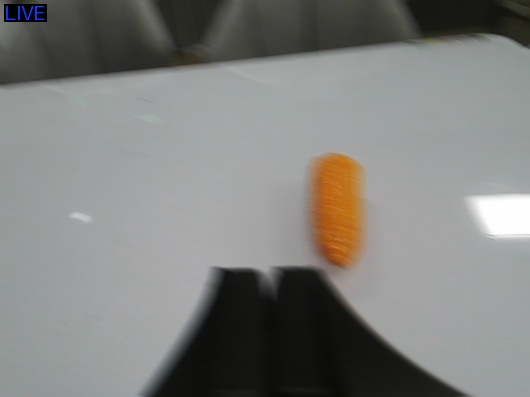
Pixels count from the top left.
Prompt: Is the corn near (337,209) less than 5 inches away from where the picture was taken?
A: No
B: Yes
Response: A

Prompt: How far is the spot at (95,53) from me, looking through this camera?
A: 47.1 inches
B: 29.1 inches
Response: A

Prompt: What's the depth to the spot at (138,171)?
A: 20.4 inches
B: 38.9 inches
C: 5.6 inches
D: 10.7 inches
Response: A

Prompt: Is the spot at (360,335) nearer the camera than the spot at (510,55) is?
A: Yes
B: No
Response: A

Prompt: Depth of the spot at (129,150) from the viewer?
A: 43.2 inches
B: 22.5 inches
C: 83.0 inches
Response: B

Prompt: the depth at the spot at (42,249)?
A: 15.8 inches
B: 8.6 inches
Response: A

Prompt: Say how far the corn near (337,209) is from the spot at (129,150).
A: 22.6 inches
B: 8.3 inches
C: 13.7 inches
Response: C

